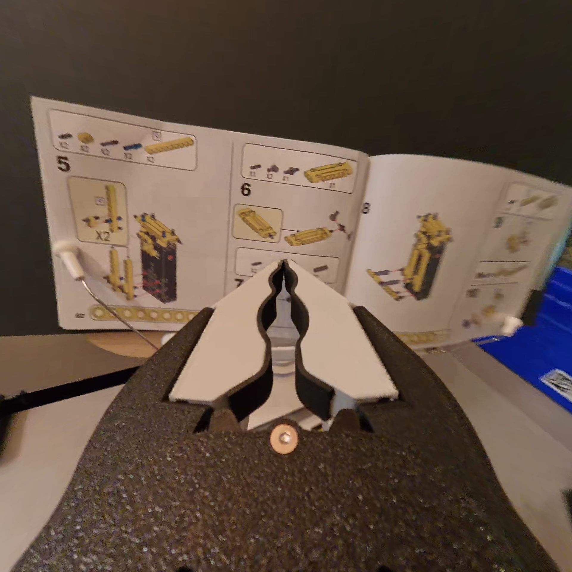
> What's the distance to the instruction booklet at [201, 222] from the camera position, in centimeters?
approx. 14 centimeters
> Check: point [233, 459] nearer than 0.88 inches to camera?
nope
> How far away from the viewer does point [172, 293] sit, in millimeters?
approx. 155 millimeters
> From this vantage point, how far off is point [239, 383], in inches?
approx. 3 inches
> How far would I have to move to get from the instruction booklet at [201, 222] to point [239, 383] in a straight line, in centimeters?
approx. 11 centimeters
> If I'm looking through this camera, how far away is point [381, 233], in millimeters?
approx. 156 millimeters
